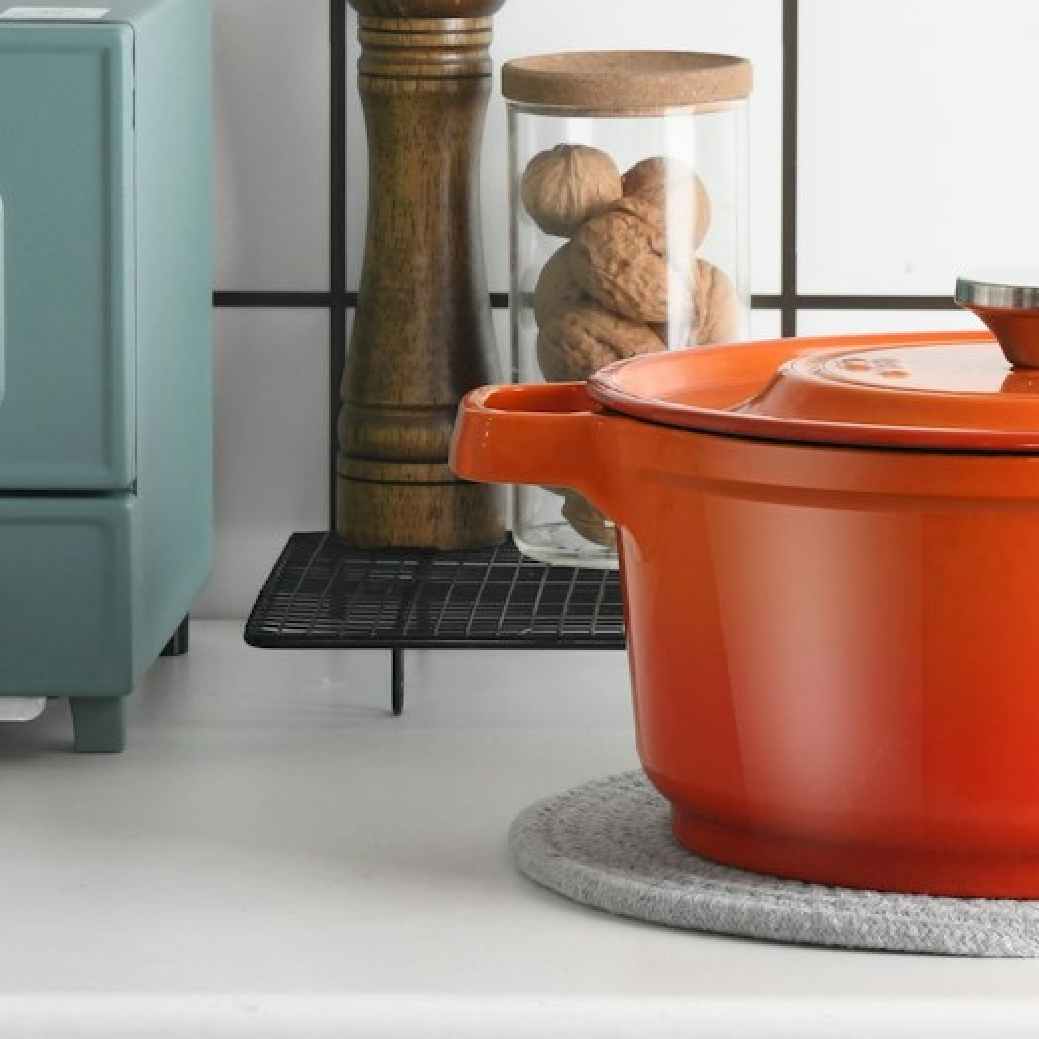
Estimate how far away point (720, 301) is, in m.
2.192
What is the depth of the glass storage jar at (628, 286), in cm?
218.3
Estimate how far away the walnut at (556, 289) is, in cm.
217.1
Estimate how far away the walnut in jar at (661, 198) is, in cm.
218.4
